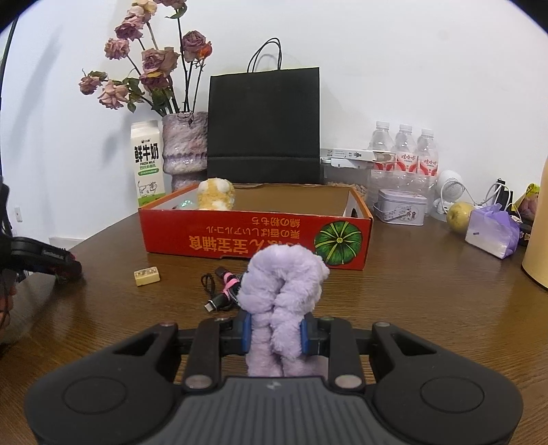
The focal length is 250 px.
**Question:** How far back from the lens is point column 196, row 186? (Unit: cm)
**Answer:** About 51.0 cm.

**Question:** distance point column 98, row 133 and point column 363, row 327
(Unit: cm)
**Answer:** Best guess: 93.9 cm.

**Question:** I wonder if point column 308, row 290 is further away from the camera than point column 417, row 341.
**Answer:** Yep.

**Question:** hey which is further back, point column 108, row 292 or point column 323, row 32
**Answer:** Point column 323, row 32 is the more distant one.

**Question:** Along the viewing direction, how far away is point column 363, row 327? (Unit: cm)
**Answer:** Its depth is about 21.5 cm.

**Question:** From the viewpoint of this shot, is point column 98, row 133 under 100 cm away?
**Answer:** Yep.

